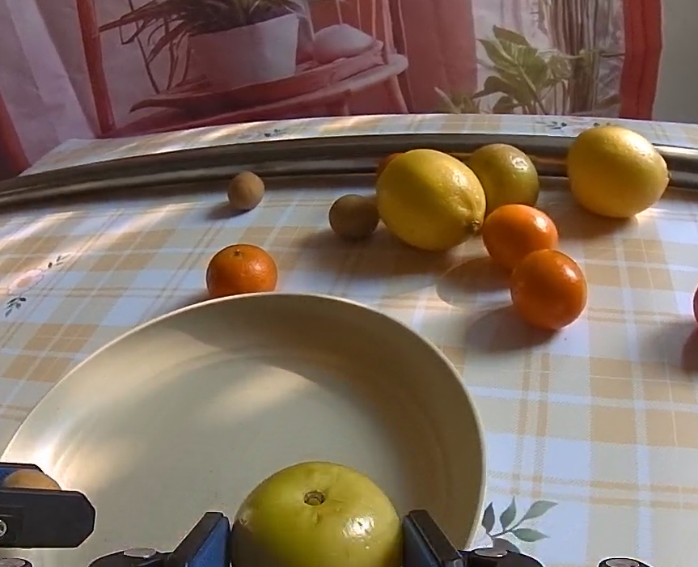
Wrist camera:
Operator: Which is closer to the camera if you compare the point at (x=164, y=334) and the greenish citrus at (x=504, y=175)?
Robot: the point at (x=164, y=334)
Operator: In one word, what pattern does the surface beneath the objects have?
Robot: Plaid
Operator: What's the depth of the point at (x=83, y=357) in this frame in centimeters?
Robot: around 31.6cm
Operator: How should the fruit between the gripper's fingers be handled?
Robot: Grip gently to avoid bruising.
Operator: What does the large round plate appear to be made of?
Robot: The plate appears to be made of plastic or a glazed ceramic.
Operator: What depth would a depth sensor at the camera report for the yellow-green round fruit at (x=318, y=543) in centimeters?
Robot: around 12.0cm
